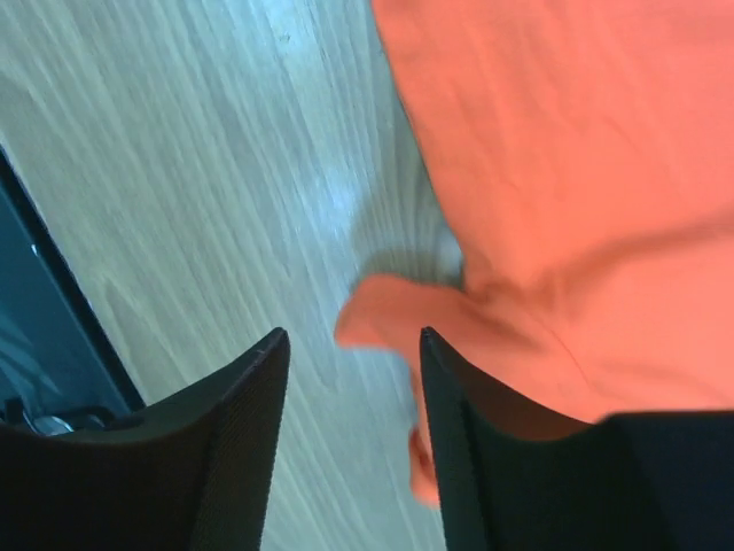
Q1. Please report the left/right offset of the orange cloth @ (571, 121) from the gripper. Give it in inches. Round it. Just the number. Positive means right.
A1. 3

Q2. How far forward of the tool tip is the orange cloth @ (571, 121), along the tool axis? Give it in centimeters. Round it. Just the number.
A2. 7

